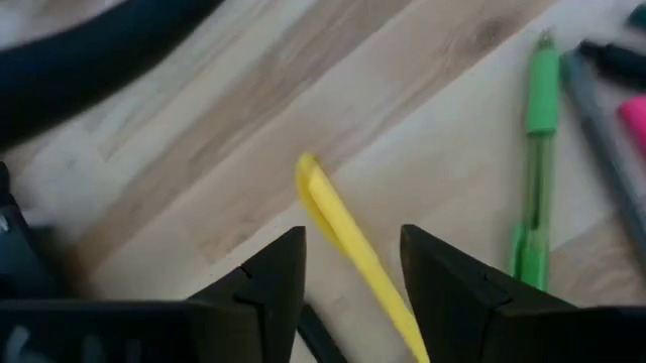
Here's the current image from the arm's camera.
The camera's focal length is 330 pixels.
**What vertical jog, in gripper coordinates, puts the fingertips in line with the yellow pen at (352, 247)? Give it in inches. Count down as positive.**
1.1

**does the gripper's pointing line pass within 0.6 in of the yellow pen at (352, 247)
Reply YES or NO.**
NO

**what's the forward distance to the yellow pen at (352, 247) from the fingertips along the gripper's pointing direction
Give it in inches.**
1.8

